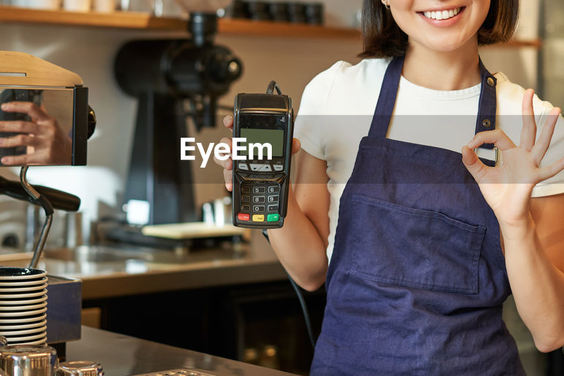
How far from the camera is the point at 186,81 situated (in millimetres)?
3044

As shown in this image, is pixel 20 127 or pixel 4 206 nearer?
pixel 20 127

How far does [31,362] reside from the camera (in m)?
1.20

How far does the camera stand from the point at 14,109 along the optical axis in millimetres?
1358

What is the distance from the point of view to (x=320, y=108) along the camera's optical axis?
1.74m

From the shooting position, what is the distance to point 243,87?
12.0 feet

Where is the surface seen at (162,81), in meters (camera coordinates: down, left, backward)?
(-0.32, 0.36, -3.10)

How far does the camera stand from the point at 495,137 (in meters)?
1.36

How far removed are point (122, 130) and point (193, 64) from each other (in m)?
0.48

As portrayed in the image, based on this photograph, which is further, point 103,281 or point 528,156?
point 103,281

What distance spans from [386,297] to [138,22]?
1.66m

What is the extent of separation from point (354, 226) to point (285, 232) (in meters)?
0.12

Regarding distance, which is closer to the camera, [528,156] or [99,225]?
[528,156]

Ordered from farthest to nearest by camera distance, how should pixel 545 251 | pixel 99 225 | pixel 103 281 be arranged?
pixel 99 225 > pixel 103 281 > pixel 545 251

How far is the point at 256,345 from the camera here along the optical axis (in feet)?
9.71

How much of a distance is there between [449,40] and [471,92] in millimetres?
147

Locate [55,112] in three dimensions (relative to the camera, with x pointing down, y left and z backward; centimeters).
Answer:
(-10, 30, -139)

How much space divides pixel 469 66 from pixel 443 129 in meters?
0.12

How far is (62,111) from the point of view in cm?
140

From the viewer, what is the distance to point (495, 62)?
440 centimetres

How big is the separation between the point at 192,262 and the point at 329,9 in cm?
139

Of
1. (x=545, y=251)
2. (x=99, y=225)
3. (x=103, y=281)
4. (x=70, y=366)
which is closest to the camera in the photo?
(x=70, y=366)

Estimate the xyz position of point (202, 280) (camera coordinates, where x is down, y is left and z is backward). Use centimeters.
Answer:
(25, 21, -283)
